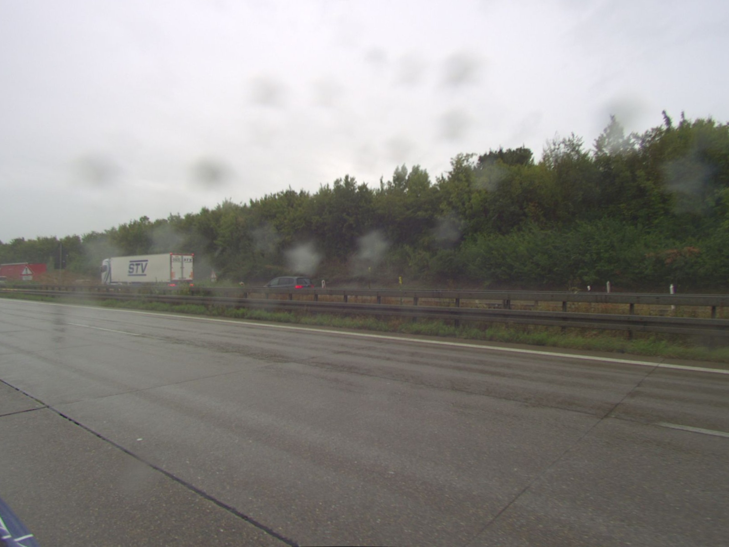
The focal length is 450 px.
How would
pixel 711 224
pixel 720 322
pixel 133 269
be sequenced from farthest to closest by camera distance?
pixel 133 269 → pixel 711 224 → pixel 720 322

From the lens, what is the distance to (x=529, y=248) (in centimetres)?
3480

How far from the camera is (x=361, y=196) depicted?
49912 mm

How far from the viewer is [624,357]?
9.00 meters

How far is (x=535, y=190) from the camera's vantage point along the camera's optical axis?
39.5 metres

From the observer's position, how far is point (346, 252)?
169 ft

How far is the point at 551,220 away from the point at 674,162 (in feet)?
29.5

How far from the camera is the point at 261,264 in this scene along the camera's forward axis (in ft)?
184

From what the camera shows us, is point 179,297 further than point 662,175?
No

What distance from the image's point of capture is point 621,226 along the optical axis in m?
33.5

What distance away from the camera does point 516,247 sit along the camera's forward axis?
35.2 meters

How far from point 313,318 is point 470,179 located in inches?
1238

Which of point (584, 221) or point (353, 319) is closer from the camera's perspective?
point (353, 319)

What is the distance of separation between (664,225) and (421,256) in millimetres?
18776

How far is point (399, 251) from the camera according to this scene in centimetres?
4467

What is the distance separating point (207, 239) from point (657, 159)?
5554cm

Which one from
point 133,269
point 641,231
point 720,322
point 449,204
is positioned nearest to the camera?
point 720,322

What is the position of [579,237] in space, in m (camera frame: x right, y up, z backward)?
(15.28, 2.48, -33.06)

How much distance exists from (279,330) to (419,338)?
13.5 ft

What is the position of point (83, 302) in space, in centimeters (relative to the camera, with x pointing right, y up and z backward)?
(-1711, -170, -2695)

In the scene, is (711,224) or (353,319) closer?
(353,319)

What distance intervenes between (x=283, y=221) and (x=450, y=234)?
24419 mm

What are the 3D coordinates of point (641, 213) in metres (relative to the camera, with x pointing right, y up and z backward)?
(19.98, 4.22, -33.66)
